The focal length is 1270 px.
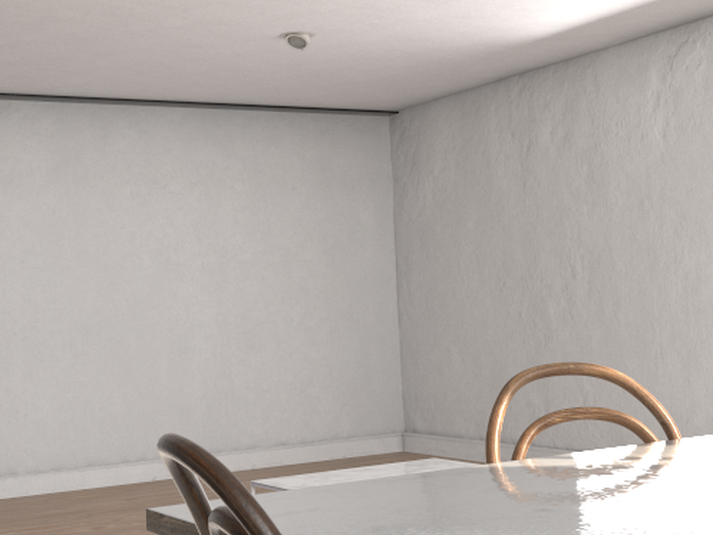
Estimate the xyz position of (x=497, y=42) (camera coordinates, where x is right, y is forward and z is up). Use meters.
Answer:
(0.77, 6.91, 1.24)

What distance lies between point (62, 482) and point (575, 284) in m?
3.40

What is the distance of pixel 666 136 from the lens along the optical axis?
268 inches

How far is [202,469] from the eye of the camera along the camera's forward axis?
1.20m

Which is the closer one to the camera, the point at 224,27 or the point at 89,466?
the point at 224,27

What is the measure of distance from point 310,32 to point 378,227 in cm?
297

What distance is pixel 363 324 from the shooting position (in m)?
9.19

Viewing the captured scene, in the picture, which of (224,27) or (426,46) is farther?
(426,46)

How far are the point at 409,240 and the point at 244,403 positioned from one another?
1.66 m

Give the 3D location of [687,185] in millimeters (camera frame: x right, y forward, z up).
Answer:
(1763, 6680, 434)

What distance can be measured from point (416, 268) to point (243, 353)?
4.52 feet

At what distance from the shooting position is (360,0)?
19.2 ft

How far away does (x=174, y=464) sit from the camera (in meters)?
1.39

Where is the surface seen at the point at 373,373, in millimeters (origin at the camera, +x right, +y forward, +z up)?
(127, 9202, -760)

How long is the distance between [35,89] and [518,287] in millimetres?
3222

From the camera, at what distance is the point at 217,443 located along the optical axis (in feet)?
28.2

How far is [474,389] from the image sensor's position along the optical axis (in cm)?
850

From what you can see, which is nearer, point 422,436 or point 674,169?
point 674,169

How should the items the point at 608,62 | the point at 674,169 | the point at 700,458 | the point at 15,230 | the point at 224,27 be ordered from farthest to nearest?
the point at 15,230, the point at 608,62, the point at 674,169, the point at 224,27, the point at 700,458

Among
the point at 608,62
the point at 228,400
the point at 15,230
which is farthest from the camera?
the point at 228,400

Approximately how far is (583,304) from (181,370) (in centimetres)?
273

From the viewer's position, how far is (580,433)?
7.54m

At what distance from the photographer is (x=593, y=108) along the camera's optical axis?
734 centimetres
